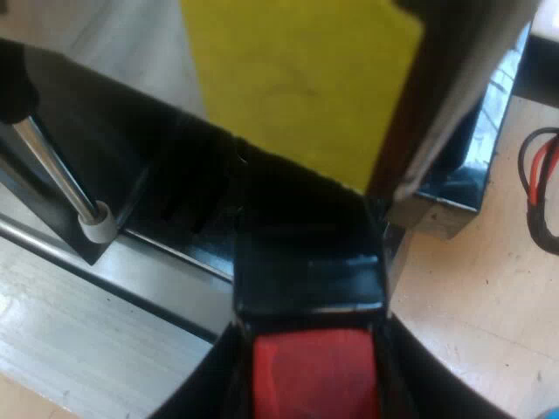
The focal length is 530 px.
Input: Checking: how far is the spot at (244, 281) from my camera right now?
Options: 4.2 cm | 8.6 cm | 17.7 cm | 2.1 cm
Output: 8.6 cm
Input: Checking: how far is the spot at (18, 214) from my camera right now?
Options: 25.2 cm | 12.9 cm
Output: 25.2 cm
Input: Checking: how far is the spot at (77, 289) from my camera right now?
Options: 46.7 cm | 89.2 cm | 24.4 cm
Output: 24.4 cm
